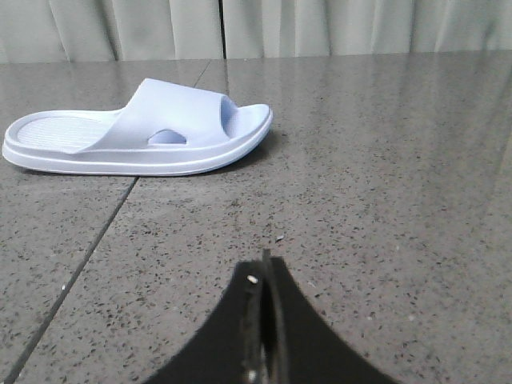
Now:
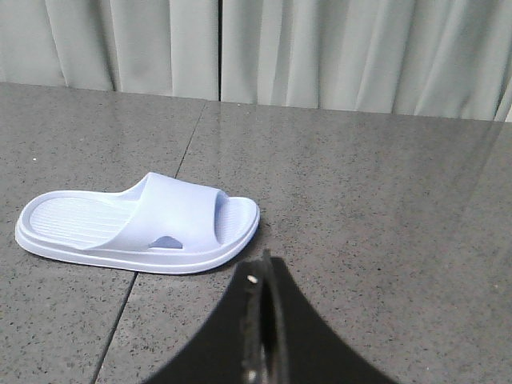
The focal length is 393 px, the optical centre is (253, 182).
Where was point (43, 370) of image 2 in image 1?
[24, 258]
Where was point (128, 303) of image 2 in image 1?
[127, 200]
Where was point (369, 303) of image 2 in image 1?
[410, 184]
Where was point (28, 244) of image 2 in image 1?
[15, 155]
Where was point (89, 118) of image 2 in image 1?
[89, 78]
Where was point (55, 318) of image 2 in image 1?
[43, 216]
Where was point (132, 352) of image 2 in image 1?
[131, 237]
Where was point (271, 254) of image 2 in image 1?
[290, 155]
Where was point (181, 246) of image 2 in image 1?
[184, 141]
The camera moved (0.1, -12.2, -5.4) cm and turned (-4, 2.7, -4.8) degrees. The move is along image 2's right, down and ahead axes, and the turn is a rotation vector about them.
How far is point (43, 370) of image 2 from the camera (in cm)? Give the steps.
In image 1: (24, 258)
Lens distortion: small
Without the rotation = (24, 258) rotated by (4, -2.7, 4.8) degrees = (-4, 211)
Parallax in y = 211 - 370 = -159 px
Pixels from centre = 211 - 182 = 29 px
Depth = (focal length * move down - pixels from centre * move ahead) / parallax = (393 * (-12.2) - 29 * (-5.4)) / (-159) = (-4794.6 - (-156.6)) / (-159) = -4638 / (-159) = 29.2 cm
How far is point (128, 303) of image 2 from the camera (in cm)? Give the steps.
In image 1: (127, 200)
Lens distortion: small
Without the rotation = (127, 200) rotated by (4, -2.7, 4.8) degrees = (106, 161)
Parallax in y = 161 - 303 = -142 px
Pixels from centre = 161 - 182 = -21 px
Depth = (focal length * move down - pixels from centre * move ahead) / parallax = (393 * (-12.2) - (-21) * (-5.4)) / (-142) = (-4794.6 - 113.4) / (-142) = -4908 / (-142) = 34.6 cm
